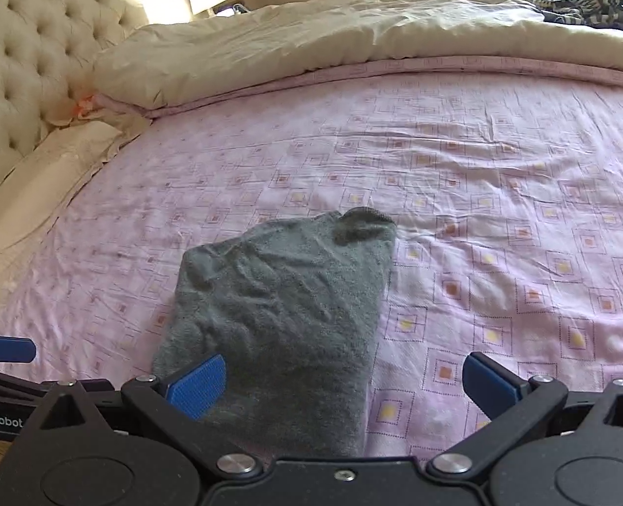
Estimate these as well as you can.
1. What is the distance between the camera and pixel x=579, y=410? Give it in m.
0.066 m.
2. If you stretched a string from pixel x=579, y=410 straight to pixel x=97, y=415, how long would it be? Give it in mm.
Somewhere around 116 mm.
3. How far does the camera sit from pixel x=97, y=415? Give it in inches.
That's 2.7 in.
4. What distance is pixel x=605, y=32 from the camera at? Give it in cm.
Around 52.0 cm.
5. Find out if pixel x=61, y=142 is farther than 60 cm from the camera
yes
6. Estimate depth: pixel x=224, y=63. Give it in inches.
It's about 33.1 in away.
